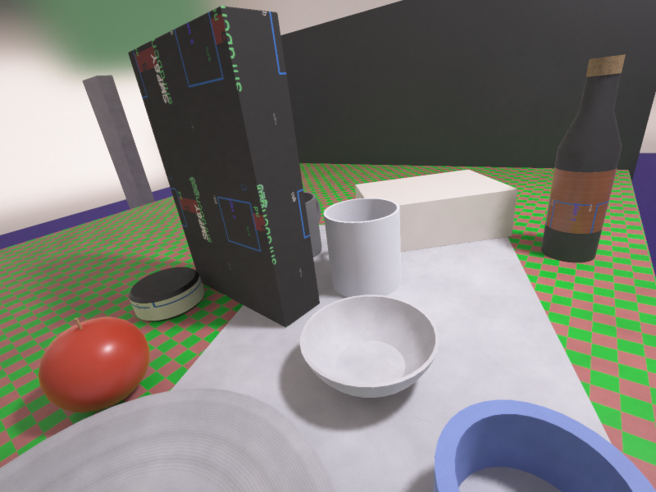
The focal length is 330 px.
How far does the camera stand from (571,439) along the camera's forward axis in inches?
6.98

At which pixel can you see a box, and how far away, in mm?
(447, 207), 479 mm

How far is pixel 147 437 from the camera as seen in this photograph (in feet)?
0.803

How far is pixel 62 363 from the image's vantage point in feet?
0.833

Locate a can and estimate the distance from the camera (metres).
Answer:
(166, 293), 0.393 metres

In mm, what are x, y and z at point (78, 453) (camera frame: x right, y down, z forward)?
(-178, 148, 235)

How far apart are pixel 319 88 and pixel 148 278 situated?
3.065 feet

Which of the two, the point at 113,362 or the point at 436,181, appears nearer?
the point at 113,362

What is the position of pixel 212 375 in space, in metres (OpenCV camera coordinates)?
(-0.108, 0.122, 0.310)

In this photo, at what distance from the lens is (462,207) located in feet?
1.578

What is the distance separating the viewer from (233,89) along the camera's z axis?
270mm

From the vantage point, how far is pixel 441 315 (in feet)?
1.161

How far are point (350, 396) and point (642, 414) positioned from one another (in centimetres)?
20.5

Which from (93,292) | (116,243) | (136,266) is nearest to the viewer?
(93,292)

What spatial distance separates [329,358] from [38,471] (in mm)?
218

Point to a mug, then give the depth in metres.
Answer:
(364, 246), 0.368 metres

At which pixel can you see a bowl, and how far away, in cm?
[370, 344], 31.9 cm

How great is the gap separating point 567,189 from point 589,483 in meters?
0.327

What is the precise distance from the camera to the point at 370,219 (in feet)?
1.460

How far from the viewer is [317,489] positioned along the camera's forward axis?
0.626 feet

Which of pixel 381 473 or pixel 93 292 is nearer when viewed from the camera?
pixel 381 473
